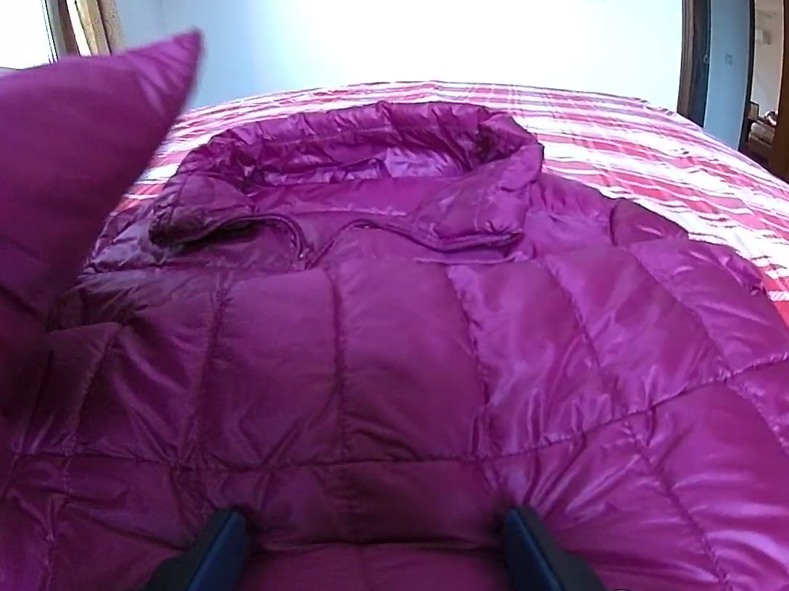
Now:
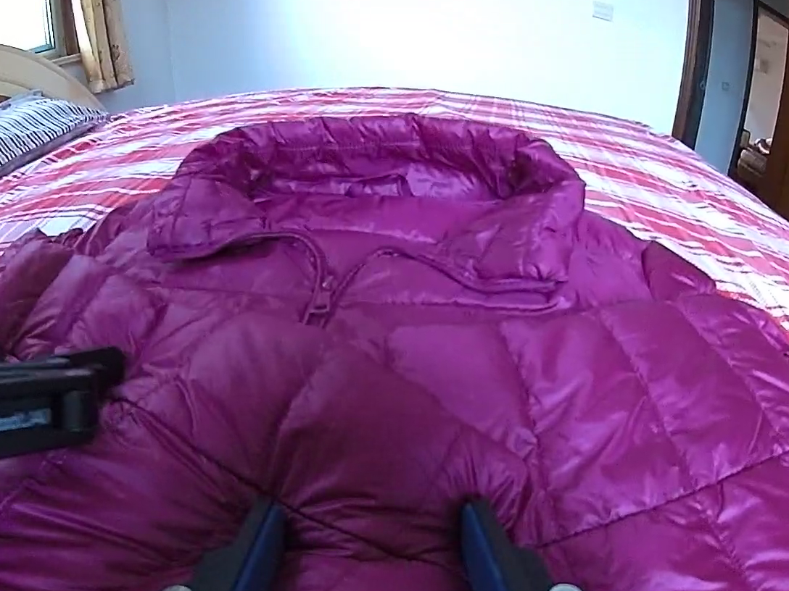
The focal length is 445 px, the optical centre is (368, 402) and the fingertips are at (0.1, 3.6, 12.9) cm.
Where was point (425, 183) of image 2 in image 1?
[402, 165]
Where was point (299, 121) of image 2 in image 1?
[283, 118]
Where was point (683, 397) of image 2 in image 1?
[622, 330]
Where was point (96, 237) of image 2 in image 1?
[106, 234]
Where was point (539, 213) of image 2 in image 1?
[496, 176]
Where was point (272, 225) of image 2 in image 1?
[259, 211]
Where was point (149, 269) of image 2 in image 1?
[150, 254]
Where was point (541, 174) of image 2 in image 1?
[502, 143]
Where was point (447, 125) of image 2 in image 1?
[413, 108]
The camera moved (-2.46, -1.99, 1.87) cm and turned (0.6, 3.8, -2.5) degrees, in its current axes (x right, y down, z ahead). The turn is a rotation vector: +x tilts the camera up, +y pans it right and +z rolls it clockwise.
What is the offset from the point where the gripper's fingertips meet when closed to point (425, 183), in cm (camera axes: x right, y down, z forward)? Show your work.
In image 1: (402, 165)
Lens distortion: significant, but it mostly cancels in the depth
Without the rotation = (402, 165) rotated by (-0.6, -3.8, 2.5) degrees = (382, 173)
Parallax in x = 382 - 425 = -43 px
Pixels from centre = 382 - 368 = 14 px
Depth = (focal length × move right - pixels from centre × move ahead) / parallax = (445 × (-2.46) - 14 × 1.87) / (-43) = (-1094.7 - 26.18) / (-43) = -1120.88 / (-43) = 26.1 cm
Right of the camera ≈ 3.6 cm
Down from the camera ≈ -14.2 cm
Offset = (right, down, depth) - fingertips = (3.6, -14.2, 26.1) - (0.1, 3.6, 12.9) = (3.5, -17.8, 13.2) cm
Between the fingers? no
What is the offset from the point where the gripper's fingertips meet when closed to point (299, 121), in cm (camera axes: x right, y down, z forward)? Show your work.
In image 1: (283, 118)
Lens distortion: too large to triangulate
Estimated depth ≈ 24.2 cm
Right of the camera ≈ -4.4 cm
Down from the camera ≈ -18.1 cm
Offset = (right, down, depth) - fingertips = (-4.4, -18.1, 24.2) - (0.1, 3.6, 12.9) = (-4.5, -21.7, 11.3) cm
Between the fingers? no
